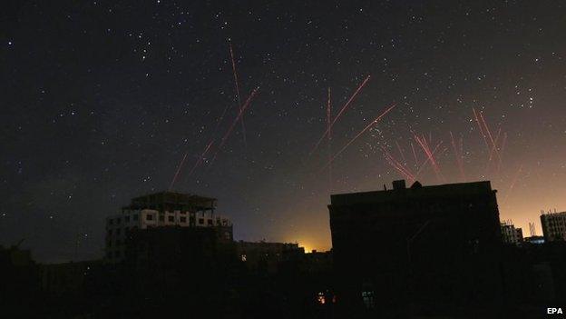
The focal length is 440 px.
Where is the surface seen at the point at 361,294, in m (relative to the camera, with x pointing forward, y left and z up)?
(43.44, -7.66, -13.11)

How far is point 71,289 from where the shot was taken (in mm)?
70250

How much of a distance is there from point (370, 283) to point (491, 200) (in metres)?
14.9

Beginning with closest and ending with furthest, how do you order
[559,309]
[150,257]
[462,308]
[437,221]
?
[559,309], [462,308], [437,221], [150,257]

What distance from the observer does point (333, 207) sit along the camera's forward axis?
156ft

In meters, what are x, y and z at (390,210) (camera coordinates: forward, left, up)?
(46.09, -11.14, -5.26)

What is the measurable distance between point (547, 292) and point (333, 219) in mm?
20173

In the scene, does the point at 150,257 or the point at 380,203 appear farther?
the point at 150,257

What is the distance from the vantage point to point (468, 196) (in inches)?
1775

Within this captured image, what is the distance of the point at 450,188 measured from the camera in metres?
46.2

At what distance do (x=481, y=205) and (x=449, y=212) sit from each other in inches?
126

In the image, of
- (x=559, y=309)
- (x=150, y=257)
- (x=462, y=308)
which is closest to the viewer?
(x=559, y=309)

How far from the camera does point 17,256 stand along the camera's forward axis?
5431 centimetres

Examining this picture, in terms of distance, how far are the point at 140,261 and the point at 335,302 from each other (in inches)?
1089

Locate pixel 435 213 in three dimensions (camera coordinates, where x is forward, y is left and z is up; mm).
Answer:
(45156, -15518, -5434)

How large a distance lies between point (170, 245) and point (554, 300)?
41.8 m

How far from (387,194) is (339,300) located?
11.9 metres

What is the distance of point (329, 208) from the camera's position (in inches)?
1889

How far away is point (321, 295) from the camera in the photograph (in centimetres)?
4172

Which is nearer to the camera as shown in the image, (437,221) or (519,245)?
(437,221)

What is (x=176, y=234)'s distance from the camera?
187ft

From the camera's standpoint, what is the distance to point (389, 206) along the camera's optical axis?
46.3m

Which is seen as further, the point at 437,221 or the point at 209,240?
the point at 209,240
